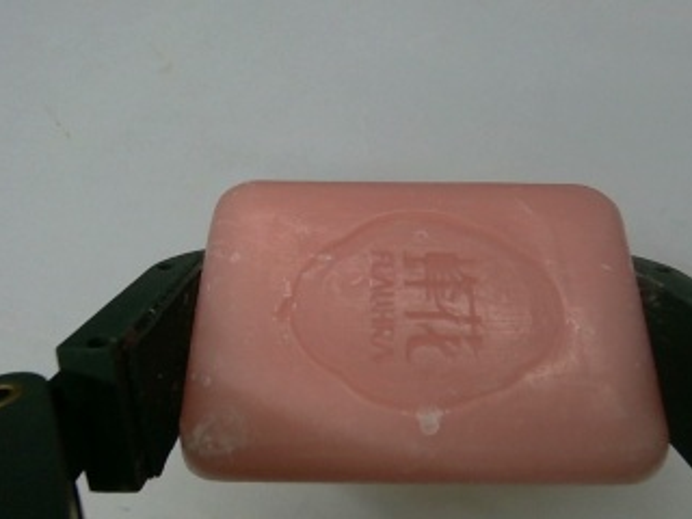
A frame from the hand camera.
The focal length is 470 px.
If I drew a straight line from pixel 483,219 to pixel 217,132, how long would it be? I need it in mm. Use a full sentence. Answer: The distance from pixel 483,219 to pixel 217,132 is 217 millimetres.
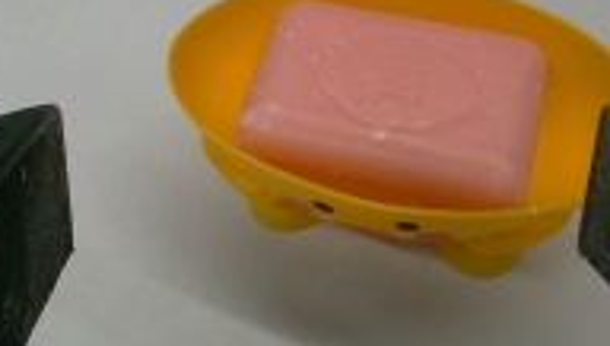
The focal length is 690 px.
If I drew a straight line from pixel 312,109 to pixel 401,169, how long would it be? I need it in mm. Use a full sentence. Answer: The distance from pixel 312,109 to pixel 401,169 is 27 millimetres.
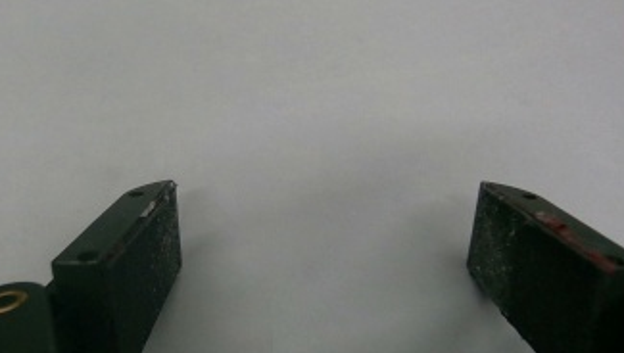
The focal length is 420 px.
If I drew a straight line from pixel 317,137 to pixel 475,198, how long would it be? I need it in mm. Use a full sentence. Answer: The distance from pixel 317,137 to pixel 475,198 is 50 millimetres.
